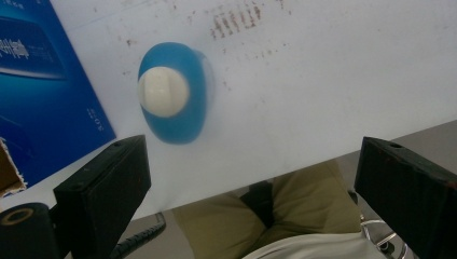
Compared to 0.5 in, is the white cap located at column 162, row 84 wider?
yes
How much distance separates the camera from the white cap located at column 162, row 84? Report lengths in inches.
5.8
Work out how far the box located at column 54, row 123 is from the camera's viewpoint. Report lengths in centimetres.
25.3
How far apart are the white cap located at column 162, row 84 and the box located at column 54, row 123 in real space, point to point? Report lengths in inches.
7.2
